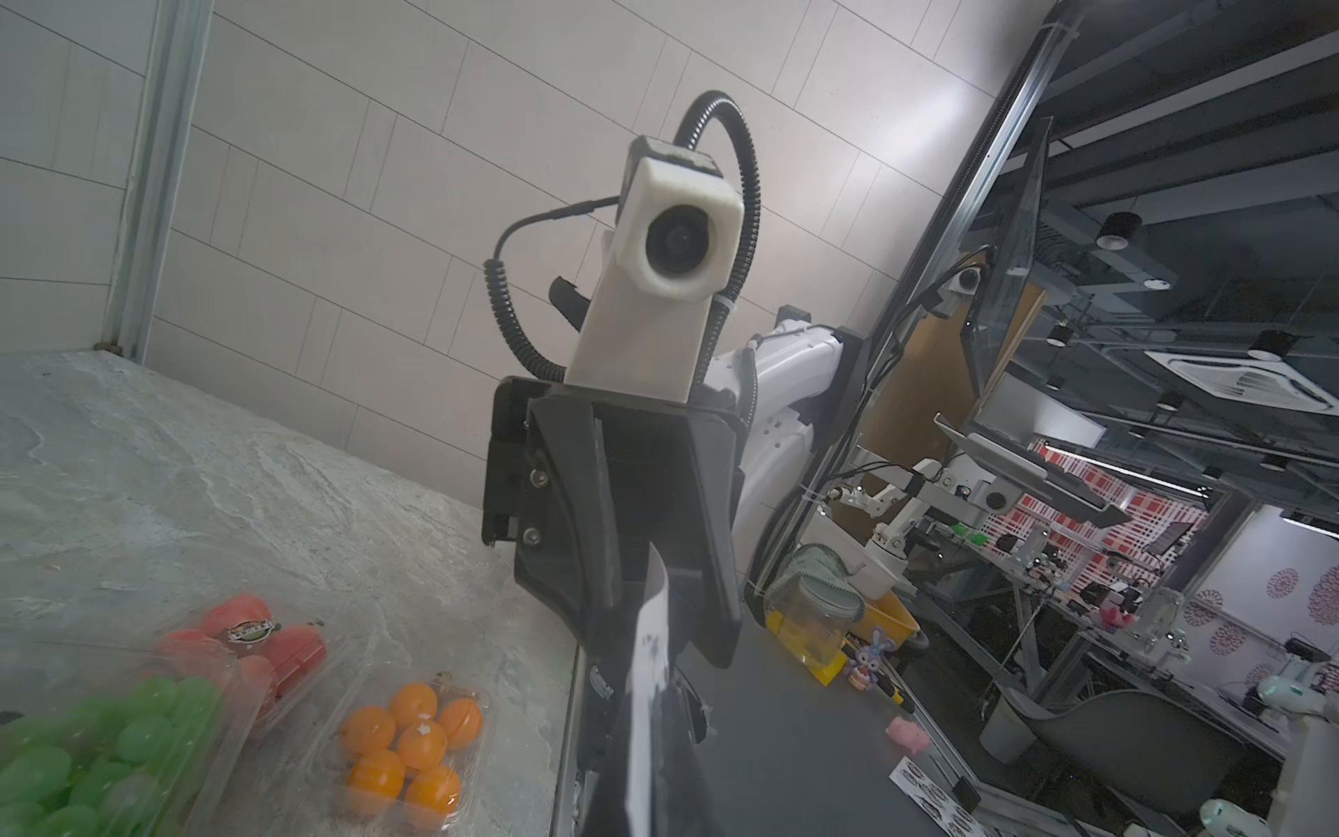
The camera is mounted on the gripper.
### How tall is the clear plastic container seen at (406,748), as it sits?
3.1 cm

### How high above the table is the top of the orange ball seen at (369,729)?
2.6 cm

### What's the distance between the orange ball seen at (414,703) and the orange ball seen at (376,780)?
5.2 cm

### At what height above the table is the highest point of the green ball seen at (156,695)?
7.6 cm

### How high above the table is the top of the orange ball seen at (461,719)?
2.8 cm

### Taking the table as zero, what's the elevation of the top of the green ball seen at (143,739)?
7.9 cm

